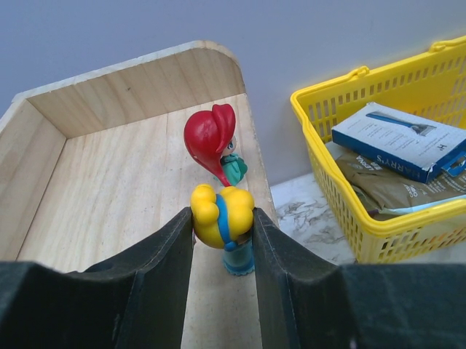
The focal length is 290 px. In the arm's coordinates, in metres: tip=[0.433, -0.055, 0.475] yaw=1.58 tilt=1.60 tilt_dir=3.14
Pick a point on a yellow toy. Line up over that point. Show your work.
Yellow toy: at (223, 216)
Going straight down, the gripper lands at: (222, 213)
Gap right in the image ~ 0.005 m
Gap up in the image ~ -0.013 m
Image right, in the arm's axes = (cos(yaw), sin(yaw)) = (cos(1.58), sin(1.58)) = (-0.009, 1.000)
Image up, in the arm's axes = (-sin(yaw), cos(yaw)) = (-1.000, -0.009)
Move = gap right * image right + gap up * image up = 0.005 * (-0.009, 1.000) + (-0.013) * (-1.000, -0.009) = (0.013, 0.005) m
Target = tip + move = (0.433, -0.055) + (0.013, 0.005) = (0.446, -0.050) m
Length of the move = sqrt(0.013**2 + 0.005**2) = 0.014 m
Lined up before moving (within 0.02 m)? 0.014 < 0.02, so yes
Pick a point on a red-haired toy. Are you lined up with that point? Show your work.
Red-haired toy: at (209, 130)
Going straight down, the gripper lands at: (222, 213)
Gap right in the image ~ -0.005 m
Gap up in the image ~ 0.047 m
Image right, in the arm's axes = (cos(yaw), sin(yaw)) = (cos(1.58), sin(1.58)) = (-0.009, 1.000)
Image up, in the arm's axes = (-sin(yaw), cos(yaw)) = (-1.000, -0.009)
Move = gap right * image right + gap up * image up = -0.005 * (-0.009, 1.000) + 0.047 * (-1.000, -0.009) = (-0.047, -0.005) m
Target = tip + move = (0.433, -0.055) + (-0.047, -0.005) = (0.386, -0.060) m
Length of the move = sqrt((-0.047)**2 + (-0.005)**2) = 0.047 m
Lined up (within 0.02 m)? 0.047 >= 0.02, so no
